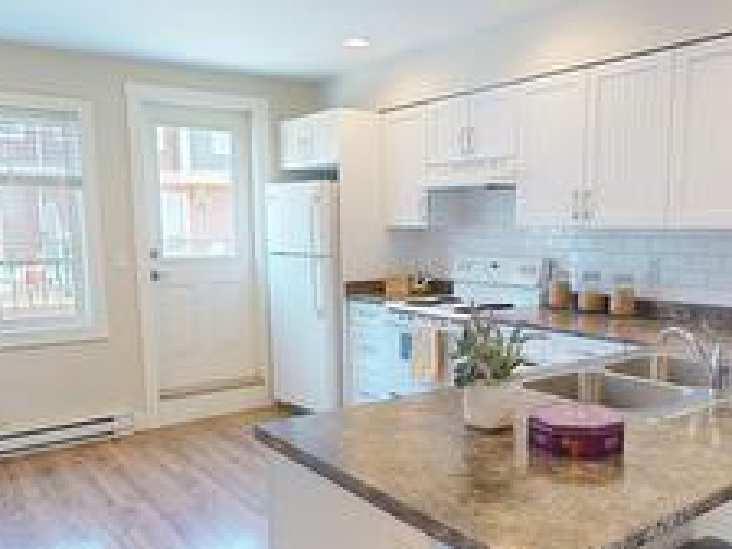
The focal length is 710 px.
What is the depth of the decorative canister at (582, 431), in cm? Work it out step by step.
Opposite edges: (526, 428), (624, 433)
True span: about 19.5 cm
Span in pixels = sqrt((624 - 526)^2 + (433 - 428)^2) = 98 px
Depth = focal length * true span / span in pixels = 710 * 19.5 / 98 = 141.3 cm
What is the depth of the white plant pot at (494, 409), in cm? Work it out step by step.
Opposite edges: (461, 407), (519, 408)
True span: about 12.6 cm
Span in pixels = sqrt((519 - 461)^2 + (408 - 407)^2) = 58 px
Depth = focal length * true span / span in pixels = 710 * 12.6 / 58 = 154.2 cm
